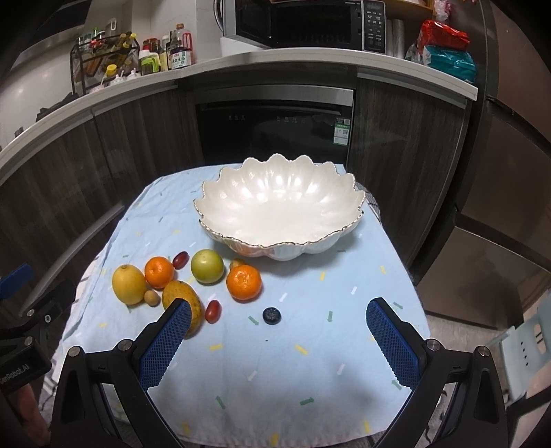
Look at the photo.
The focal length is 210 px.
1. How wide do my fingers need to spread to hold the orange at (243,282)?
4.4 centimeters
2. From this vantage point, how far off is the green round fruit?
26.8 centimeters
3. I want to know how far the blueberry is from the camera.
23.6 centimeters
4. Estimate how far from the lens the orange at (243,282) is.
24.9 centimeters
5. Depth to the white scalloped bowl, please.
40.5 centimeters
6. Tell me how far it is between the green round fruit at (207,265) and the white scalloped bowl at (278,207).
19.1 centimeters
